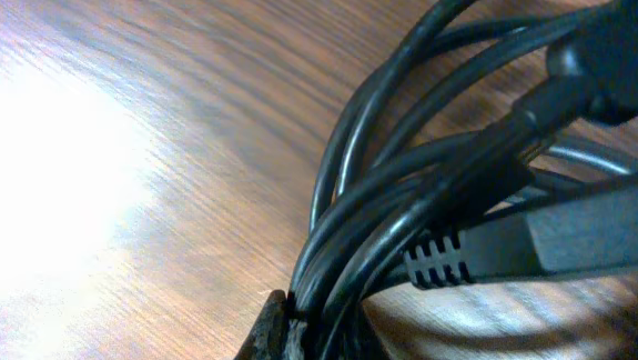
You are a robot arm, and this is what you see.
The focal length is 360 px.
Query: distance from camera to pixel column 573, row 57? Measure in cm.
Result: 6.1 cm
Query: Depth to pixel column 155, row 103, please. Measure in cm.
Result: 11.4 cm
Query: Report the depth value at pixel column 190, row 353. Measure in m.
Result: 0.122 m
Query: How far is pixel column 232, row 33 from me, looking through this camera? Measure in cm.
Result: 10.7 cm
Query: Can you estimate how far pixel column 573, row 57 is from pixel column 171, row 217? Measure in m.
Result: 0.113 m
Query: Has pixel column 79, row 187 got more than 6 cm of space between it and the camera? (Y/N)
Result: Y
